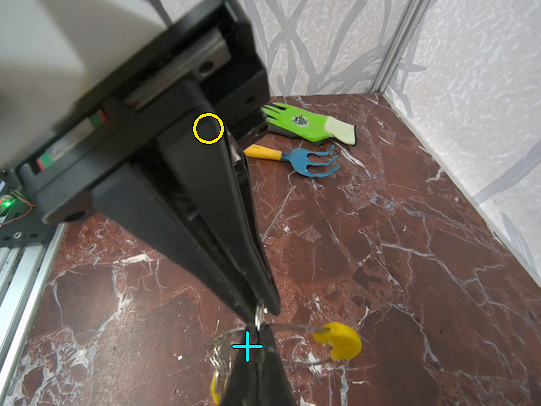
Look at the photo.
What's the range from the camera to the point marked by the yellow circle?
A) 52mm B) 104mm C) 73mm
C)
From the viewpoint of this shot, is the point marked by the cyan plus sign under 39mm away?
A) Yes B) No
B)
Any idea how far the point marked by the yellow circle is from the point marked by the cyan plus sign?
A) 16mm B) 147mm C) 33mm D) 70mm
D)
